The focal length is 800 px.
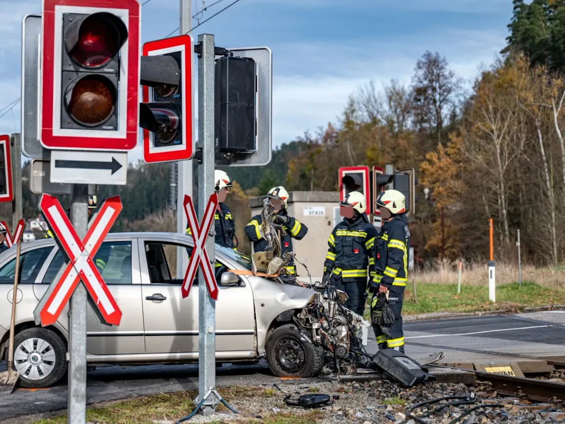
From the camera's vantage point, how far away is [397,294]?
31.7 ft

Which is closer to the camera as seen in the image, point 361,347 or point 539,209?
point 361,347

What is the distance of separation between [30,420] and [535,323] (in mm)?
11718

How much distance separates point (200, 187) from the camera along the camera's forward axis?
7.50m

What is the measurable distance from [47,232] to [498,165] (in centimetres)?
4736

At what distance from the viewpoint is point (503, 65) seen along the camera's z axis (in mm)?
65302

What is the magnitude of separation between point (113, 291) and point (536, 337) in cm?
797

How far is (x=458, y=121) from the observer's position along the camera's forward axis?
68.7 metres

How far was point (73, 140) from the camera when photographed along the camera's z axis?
489 cm

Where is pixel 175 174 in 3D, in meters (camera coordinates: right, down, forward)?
(-2.43, -0.86, 18.29)

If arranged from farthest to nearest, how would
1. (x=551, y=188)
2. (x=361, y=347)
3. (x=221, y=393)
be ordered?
1. (x=551, y=188)
2. (x=361, y=347)
3. (x=221, y=393)

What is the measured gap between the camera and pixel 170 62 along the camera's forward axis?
6750mm

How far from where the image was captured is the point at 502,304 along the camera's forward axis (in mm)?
19884

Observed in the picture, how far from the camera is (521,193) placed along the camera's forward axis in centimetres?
5418

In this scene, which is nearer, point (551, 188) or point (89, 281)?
point (89, 281)

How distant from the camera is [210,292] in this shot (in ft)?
23.9

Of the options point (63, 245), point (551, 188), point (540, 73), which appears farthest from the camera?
point (540, 73)

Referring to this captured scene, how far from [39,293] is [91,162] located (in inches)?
186

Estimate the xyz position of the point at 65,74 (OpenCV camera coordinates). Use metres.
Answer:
(-1.32, -0.84, 4.90)

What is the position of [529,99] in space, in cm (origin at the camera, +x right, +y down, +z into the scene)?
(1659, -758, 5387)

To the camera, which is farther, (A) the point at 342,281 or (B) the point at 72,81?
(A) the point at 342,281

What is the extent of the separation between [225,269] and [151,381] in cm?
162

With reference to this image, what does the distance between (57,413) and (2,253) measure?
269cm
